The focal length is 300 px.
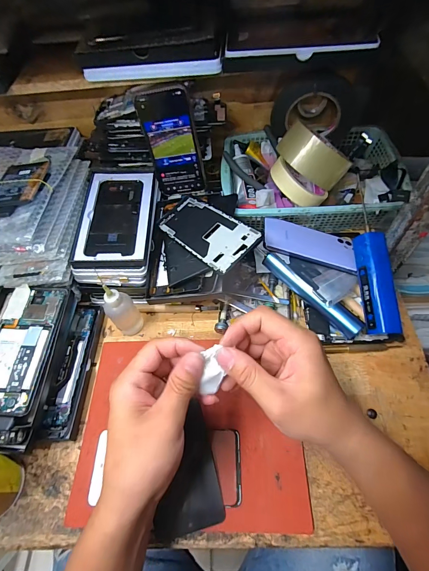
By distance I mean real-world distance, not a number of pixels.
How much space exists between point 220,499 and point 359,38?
1.757 ft

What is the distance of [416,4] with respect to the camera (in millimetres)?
342

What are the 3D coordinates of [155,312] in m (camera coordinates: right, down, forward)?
(-0.085, 0.039, 0.433)

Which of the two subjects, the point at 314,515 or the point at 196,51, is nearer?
the point at 314,515

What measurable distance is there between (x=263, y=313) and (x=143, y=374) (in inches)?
4.39

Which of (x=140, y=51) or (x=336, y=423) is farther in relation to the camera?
(x=140, y=51)

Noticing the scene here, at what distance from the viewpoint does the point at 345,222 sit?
457 millimetres

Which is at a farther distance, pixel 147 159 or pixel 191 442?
pixel 147 159

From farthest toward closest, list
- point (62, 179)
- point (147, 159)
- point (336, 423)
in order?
1. point (147, 159)
2. point (62, 179)
3. point (336, 423)

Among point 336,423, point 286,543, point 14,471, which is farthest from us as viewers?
point 14,471

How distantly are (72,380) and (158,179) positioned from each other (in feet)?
1.045

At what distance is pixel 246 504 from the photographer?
1.011 ft

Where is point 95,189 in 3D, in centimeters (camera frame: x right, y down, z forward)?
(-17.9, -14.3, 44.8)

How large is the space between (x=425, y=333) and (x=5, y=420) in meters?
0.597

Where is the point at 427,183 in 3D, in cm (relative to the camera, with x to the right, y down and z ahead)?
(21.7, -10.4, 30.4)

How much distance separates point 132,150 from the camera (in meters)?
0.460

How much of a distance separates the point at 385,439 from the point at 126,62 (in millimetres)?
483

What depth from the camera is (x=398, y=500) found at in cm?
23.8

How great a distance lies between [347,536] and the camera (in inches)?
11.46

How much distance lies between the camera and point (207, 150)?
488mm

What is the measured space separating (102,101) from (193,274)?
1.065 ft

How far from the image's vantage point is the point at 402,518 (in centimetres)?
24.1

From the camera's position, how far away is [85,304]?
0.452 meters
